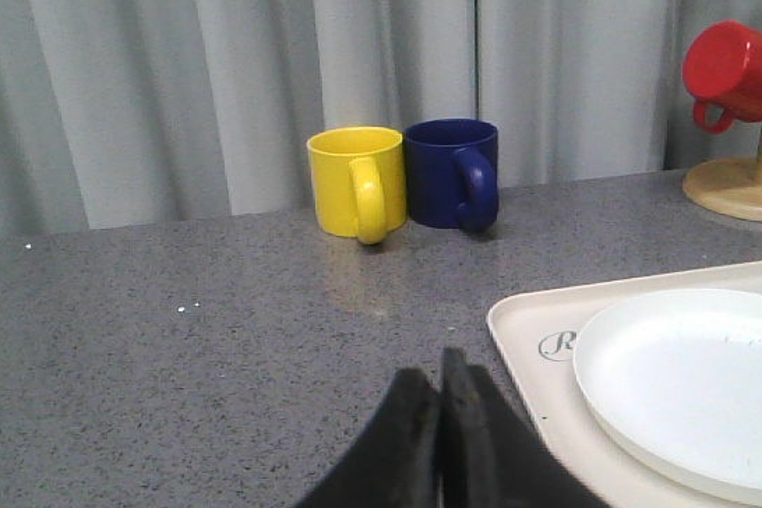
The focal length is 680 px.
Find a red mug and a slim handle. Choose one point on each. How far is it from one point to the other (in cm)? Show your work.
Red mug: pixel (741, 70), depth ≈ 55.0 cm
Slim handle: pixel (363, 169), depth ≈ 58.4 cm
Gap across the image ≈ 31.5 cm
Depth gap = 58.4 − 55.0 = 3.4 cm
Straight-line distance = √(gap across the image² + depth gap²) = √(31.5² + 3.4²) = 31.7 cm
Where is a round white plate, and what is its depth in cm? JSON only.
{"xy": [745, 395], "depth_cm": 39.7}
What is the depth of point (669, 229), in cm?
61.0
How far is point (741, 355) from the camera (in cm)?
43.3
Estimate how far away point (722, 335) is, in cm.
45.2
